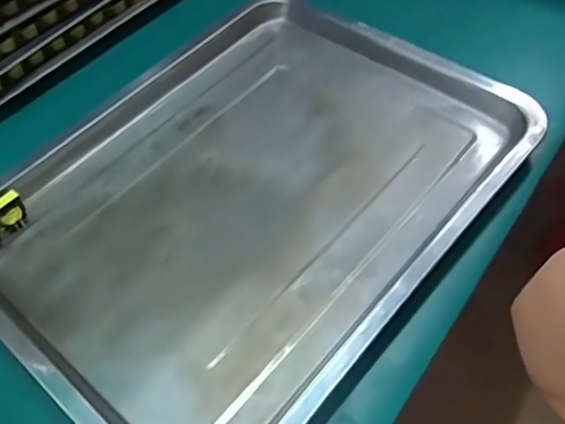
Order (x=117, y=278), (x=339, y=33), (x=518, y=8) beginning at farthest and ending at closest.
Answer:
(x=518, y=8), (x=339, y=33), (x=117, y=278)

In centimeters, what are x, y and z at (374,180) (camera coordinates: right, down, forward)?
(6.9, -2.4, 43.6)

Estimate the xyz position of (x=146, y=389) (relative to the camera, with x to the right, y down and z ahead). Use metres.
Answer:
(-0.081, 0.106, 0.335)

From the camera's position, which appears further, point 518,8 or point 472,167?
point 518,8

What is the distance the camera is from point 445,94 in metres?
0.49

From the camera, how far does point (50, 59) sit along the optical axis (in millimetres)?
535

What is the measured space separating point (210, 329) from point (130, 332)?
52 mm

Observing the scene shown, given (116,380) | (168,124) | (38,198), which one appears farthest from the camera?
(168,124)

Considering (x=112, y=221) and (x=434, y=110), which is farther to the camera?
(x=434, y=110)

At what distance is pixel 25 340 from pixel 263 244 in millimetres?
166

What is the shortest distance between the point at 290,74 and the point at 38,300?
11.36 inches

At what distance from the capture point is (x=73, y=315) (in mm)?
370

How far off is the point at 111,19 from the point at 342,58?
236 mm

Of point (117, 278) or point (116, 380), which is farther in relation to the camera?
point (117, 278)

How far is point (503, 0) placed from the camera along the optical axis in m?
0.63

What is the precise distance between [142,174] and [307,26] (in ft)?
0.73

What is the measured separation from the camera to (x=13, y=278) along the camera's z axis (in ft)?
1.25

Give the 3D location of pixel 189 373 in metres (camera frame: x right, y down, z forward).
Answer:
(-0.056, 0.098, 0.341)

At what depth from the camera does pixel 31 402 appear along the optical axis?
1.141ft

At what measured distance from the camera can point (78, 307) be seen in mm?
375

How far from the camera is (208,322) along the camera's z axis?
36.5cm

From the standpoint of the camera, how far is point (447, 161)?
43.9cm

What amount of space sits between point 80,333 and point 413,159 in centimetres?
27.5
